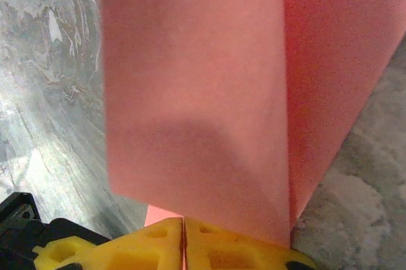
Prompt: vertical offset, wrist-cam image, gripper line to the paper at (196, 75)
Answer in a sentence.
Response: Moving 1.8 inches up aligns it.

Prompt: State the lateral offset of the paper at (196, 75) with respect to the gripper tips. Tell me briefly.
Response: Something like 0.1 inches to the right.

